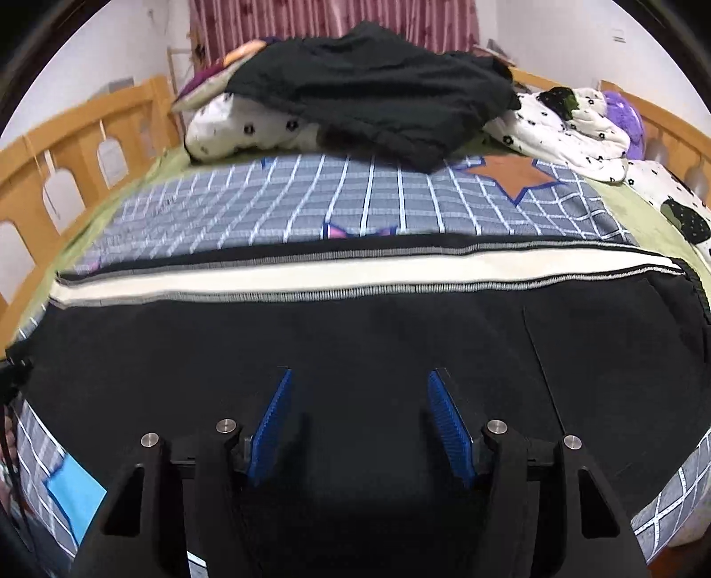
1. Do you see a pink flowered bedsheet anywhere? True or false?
False.
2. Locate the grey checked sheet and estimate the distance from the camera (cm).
x=311, y=209, 32 centimeters
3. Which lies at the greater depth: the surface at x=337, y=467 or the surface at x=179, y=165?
The surface at x=179, y=165.
